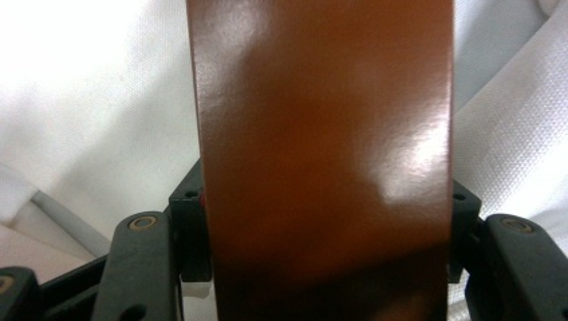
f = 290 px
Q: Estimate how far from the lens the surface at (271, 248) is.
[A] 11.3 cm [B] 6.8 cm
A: [B] 6.8 cm
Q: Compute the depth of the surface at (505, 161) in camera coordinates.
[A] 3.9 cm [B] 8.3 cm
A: [B] 8.3 cm
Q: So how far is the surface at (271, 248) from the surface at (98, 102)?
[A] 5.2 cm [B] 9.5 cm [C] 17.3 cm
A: [B] 9.5 cm
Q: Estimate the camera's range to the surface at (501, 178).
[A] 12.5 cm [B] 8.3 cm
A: [B] 8.3 cm
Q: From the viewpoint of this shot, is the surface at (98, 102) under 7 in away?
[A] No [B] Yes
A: [B] Yes
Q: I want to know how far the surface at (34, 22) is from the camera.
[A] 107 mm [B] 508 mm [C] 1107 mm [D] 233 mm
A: [A] 107 mm
